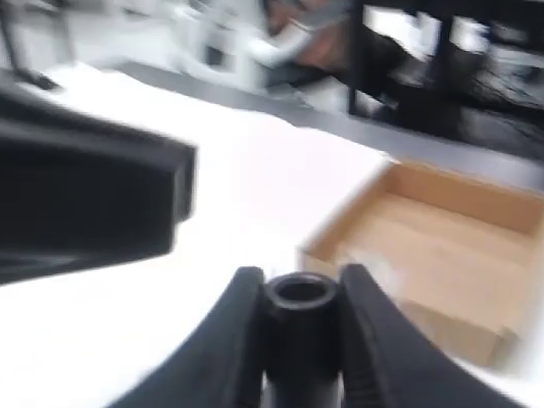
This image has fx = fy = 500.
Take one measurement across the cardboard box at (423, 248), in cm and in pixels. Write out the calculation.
Physical size ≈ 14.9 cm
Opposite edges: (334, 218), (536, 288)
Size in pixels = √((536 − 334)² + (288 − 218)²) = 214 px
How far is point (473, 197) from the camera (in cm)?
43.7
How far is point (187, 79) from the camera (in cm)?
76.5
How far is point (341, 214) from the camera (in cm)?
40.1
